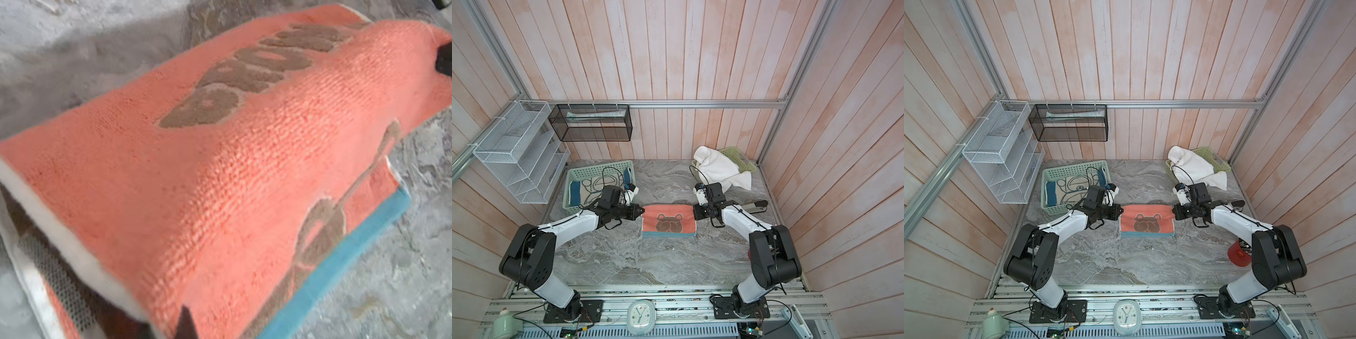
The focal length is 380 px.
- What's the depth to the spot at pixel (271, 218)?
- 13.1 cm
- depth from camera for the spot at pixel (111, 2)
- 19.5 cm
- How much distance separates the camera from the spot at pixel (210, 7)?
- 23.8 cm
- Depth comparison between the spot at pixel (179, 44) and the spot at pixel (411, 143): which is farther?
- the spot at pixel (411, 143)
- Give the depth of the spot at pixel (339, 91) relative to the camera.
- 17.1 cm
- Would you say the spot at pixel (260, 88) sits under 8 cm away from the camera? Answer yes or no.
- no
